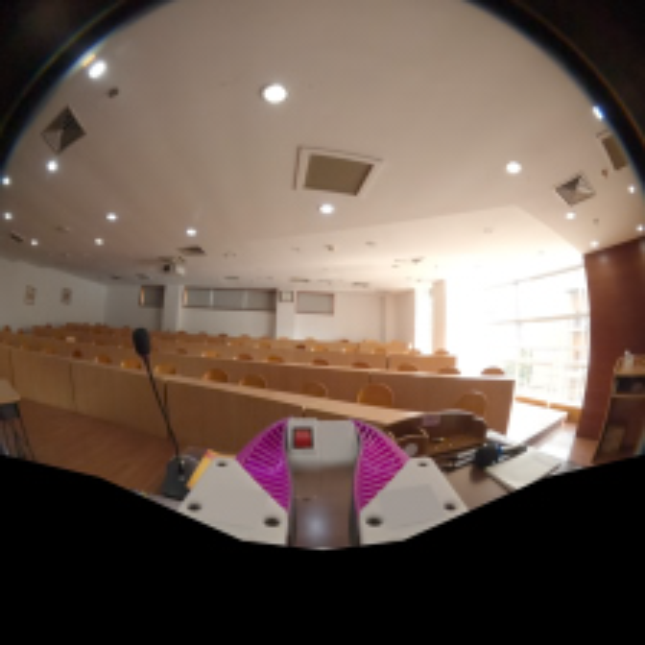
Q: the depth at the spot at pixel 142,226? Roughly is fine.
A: Roughly 212 centimetres from the viewpoint.
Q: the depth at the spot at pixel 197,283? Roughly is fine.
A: Roughly 605 centimetres from the viewpoint.
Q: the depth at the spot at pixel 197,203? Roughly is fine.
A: Roughly 184 centimetres from the viewpoint.
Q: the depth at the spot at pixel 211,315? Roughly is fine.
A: Roughly 700 centimetres from the viewpoint.
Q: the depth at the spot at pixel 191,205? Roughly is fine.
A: Roughly 188 centimetres from the viewpoint.
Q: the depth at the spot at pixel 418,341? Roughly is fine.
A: Roughly 629 centimetres from the viewpoint.
